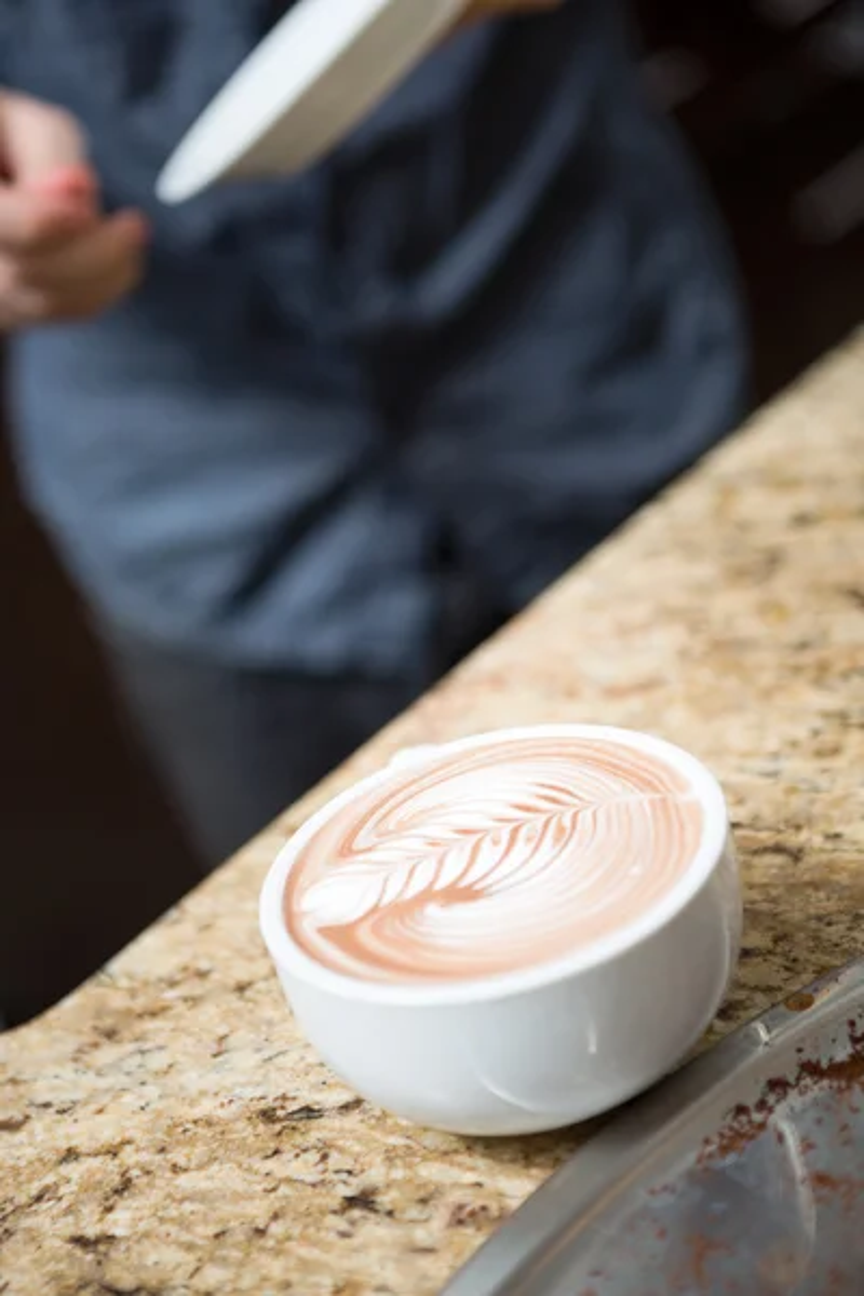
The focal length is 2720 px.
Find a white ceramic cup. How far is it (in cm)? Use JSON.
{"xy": [534, 1009], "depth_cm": 62.3}
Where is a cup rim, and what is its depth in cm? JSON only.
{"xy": [523, 975], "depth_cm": 62.5}
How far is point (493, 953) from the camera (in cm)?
63.9
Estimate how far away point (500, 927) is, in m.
0.65
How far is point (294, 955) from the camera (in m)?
0.65
